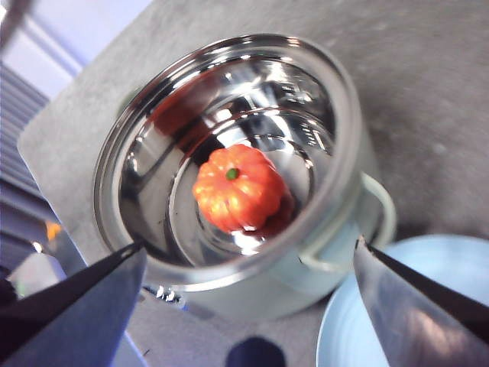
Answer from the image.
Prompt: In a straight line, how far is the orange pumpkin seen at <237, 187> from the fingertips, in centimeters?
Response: 15.7

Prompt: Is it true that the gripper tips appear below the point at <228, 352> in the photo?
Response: no

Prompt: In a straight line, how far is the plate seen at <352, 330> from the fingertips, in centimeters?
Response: 21.1

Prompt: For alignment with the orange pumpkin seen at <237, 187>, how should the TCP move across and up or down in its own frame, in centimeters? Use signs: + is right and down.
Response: [-1.1, 3.6]

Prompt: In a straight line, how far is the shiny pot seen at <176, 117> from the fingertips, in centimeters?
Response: 26.1

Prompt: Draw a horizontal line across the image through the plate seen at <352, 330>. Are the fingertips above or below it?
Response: above

